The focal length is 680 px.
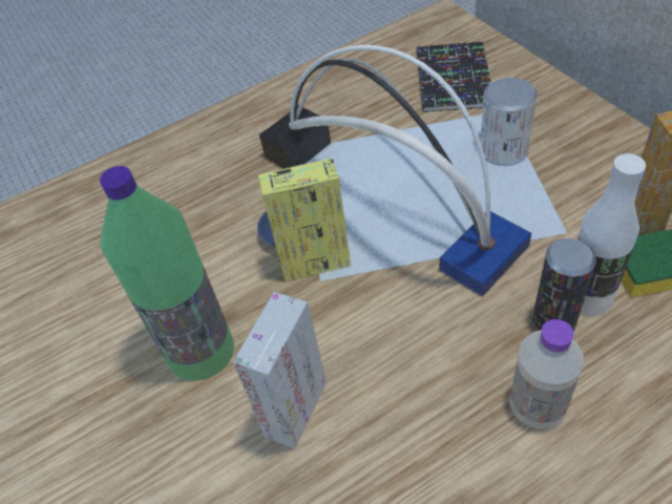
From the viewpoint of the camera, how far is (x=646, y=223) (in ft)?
2.84

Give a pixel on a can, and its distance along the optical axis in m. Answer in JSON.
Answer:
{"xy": [507, 120], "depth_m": 0.957}

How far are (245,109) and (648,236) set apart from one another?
676 mm

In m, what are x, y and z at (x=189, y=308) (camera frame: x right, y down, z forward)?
(-0.160, 0.061, 0.741)

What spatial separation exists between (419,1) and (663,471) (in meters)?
2.13

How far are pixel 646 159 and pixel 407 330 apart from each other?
1.161 ft

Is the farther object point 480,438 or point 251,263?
point 251,263

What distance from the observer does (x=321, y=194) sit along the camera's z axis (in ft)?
2.68

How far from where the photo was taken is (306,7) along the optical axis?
255.3cm

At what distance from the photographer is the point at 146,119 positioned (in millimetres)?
2223

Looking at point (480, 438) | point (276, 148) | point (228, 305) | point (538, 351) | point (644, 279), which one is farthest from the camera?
point (276, 148)

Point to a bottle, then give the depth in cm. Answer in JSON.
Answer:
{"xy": [546, 375], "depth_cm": 68.0}

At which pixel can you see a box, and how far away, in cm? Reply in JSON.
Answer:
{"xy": [281, 369], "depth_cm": 67.2}

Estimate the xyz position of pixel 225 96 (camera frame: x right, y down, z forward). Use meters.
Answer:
(-0.369, -0.519, 2.259)

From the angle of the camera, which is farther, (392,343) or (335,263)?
(335,263)

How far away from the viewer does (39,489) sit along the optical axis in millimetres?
775

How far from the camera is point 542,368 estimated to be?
26.76 inches

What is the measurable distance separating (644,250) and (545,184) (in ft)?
0.61

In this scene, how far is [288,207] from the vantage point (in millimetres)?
821

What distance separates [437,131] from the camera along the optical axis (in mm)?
1090
